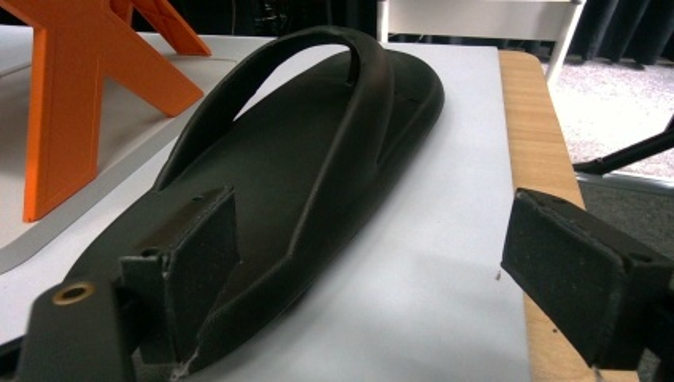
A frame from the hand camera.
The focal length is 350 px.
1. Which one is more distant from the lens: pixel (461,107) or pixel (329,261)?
Pixel (461,107) sits farther back.
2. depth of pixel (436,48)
It's roughly 34.8 cm from the lens.
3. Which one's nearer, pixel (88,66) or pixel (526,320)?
The closer one is pixel (526,320).
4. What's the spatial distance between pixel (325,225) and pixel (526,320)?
That's roughly 8.7 cm.
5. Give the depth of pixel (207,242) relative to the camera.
Maybe 7.9 cm.
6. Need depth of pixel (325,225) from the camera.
It's roughly 13.8 cm from the lens.
